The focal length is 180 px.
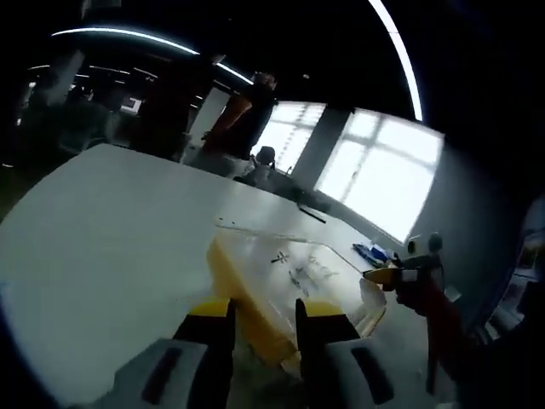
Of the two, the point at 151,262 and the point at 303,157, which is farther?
the point at 303,157

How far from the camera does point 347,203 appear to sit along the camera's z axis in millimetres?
2583

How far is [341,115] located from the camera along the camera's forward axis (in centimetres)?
277.8

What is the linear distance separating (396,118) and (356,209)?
1684mm

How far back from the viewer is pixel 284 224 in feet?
2.243

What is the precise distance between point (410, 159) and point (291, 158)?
2.331 m

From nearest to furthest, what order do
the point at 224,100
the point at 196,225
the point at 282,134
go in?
the point at 196,225 < the point at 282,134 < the point at 224,100

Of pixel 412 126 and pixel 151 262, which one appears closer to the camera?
pixel 151 262

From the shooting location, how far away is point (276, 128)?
4173 mm

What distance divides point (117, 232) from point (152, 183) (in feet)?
0.886

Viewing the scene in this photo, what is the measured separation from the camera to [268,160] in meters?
2.071

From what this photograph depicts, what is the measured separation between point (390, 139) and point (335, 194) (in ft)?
4.272

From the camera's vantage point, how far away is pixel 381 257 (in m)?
0.862

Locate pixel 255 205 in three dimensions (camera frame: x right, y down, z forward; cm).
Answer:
(-5.6, -3.9, 73.1)

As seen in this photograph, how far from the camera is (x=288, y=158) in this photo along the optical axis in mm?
3651

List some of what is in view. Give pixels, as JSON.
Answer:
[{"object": "broad white counter", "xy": [111, 230]}]

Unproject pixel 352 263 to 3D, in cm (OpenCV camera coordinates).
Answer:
(32.2, 18.6, 62.6)

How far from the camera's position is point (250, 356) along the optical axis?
147 millimetres
